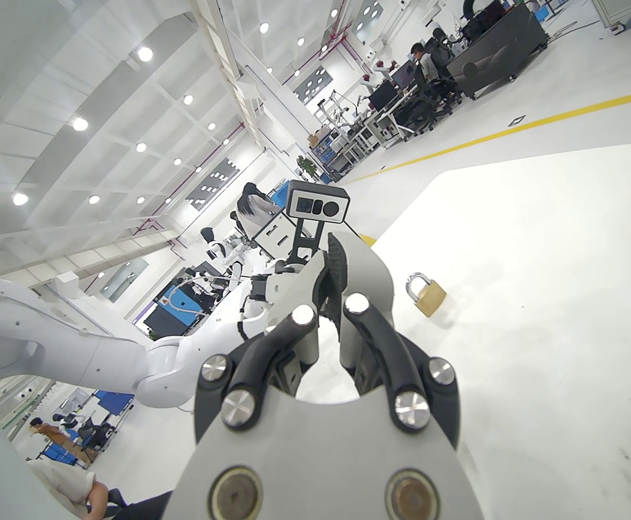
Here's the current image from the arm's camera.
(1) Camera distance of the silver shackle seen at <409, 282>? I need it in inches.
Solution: 13.7 inches
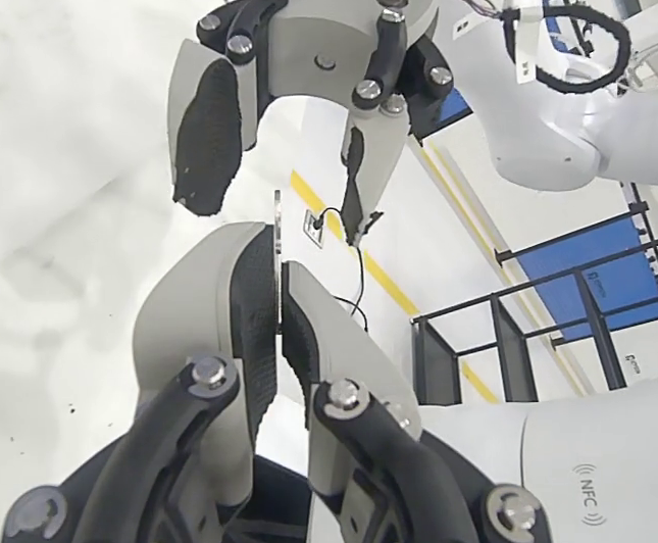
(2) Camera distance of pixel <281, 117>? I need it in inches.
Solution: 20.8 inches
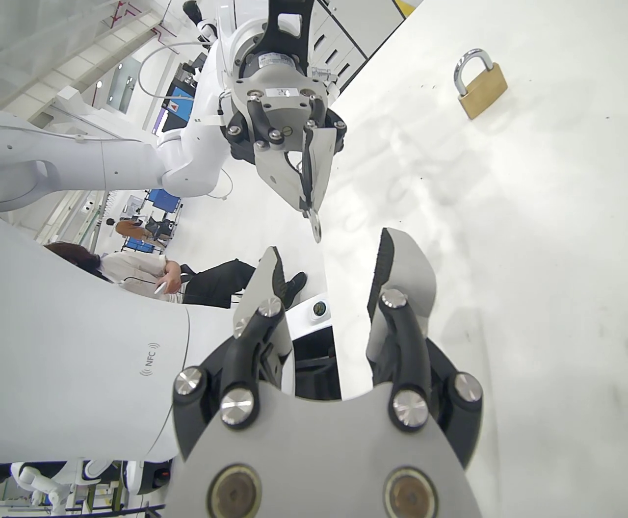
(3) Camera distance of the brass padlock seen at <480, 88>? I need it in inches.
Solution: 8.9 inches
